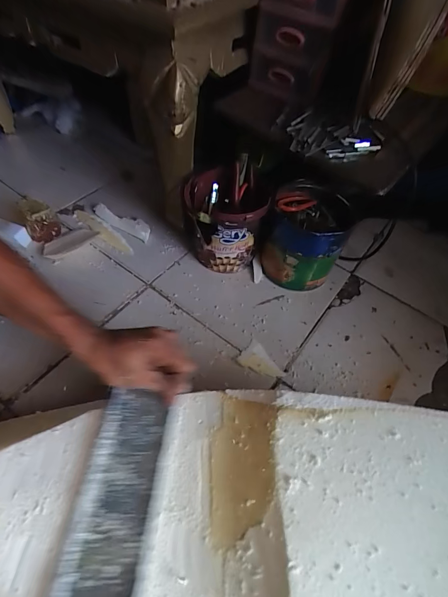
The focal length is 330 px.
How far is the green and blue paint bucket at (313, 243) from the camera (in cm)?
64.3
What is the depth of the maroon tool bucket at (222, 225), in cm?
63.3
